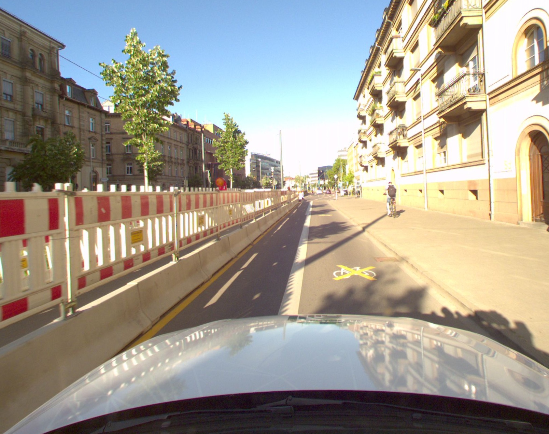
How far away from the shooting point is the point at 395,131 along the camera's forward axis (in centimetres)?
2250

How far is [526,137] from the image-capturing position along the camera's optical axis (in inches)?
369

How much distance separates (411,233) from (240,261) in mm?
5620

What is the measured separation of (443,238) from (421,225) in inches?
122

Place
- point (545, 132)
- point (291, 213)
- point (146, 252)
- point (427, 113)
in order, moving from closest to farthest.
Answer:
point (146, 252) → point (545, 132) → point (427, 113) → point (291, 213)

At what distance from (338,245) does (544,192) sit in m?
6.53

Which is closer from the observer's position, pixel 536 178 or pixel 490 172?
pixel 536 178

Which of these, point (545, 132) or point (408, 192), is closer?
point (545, 132)

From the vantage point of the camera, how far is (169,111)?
10243mm

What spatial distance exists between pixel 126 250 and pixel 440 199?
54.6ft

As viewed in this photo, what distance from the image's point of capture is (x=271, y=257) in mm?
7827

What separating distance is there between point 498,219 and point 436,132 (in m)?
7.23

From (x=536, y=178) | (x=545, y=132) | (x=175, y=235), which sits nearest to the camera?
(x=175, y=235)

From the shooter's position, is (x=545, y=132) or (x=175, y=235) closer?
(x=175, y=235)

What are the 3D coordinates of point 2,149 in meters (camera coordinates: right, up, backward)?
(-24.28, 6.24, -32.52)

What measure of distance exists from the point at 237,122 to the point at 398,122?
42.4 feet

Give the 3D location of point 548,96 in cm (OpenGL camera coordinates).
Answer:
(761, 326, -814)

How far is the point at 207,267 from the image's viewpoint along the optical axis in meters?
6.29

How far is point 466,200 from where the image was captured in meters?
13.7

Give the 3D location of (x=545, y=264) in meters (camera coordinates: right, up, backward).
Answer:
(4.72, -0.82, -5.34)

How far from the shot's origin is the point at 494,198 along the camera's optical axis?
11333mm

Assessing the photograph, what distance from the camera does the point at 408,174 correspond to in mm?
22456

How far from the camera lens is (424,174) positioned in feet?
59.9
